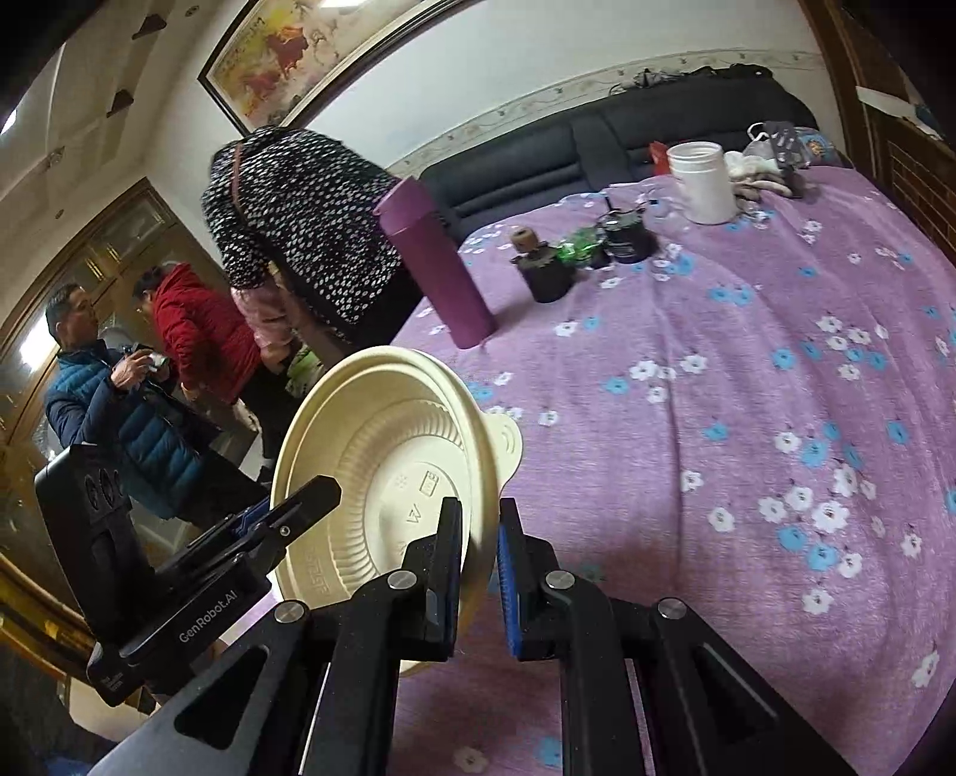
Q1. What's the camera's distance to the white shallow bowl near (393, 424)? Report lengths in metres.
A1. 0.184 m or so.

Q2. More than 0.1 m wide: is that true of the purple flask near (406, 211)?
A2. no

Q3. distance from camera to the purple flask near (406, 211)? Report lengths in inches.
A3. Its depth is about 14.2 in.

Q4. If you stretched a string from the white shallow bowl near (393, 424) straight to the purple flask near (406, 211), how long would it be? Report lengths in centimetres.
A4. approx 29.1 cm

